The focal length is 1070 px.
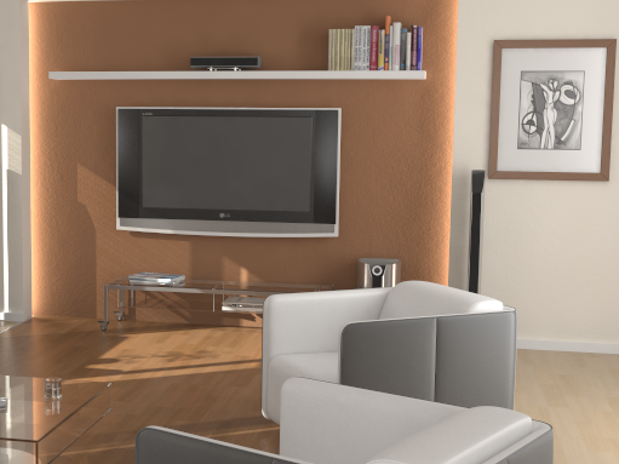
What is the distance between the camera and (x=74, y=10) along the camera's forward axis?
7611 millimetres

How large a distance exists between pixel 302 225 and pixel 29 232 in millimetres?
2005

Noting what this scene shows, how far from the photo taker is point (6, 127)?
296 inches

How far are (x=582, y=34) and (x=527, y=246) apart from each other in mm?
1374

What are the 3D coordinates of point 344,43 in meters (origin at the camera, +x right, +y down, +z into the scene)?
(0.23, -1.25, 7.22)

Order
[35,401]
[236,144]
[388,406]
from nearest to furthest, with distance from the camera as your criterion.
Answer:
1. [388,406]
2. [35,401]
3. [236,144]

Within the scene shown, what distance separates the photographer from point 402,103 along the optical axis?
7.40 metres

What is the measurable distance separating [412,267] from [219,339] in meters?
1.42

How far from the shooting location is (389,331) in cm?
455

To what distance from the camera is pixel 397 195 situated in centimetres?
747

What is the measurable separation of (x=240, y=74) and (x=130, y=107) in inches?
33.6

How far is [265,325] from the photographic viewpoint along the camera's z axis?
5.09 metres

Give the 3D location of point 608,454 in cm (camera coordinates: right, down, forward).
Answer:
(133, 100, 500)

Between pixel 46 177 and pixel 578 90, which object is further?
pixel 46 177

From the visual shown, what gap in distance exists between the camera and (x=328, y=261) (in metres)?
7.58

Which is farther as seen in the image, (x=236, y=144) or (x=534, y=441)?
(x=236, y=144)

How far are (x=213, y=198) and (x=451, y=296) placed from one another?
9.60 ft

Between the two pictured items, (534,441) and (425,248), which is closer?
(534,441)

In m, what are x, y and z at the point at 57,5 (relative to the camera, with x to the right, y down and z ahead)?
(-1.81, -1.64, 7.63)

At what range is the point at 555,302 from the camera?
717 centimetres

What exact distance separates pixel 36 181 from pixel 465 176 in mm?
3081

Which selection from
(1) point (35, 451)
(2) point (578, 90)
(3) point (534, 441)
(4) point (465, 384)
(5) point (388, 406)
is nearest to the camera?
(3) point (534, 441)

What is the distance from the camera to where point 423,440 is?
8.93 ft
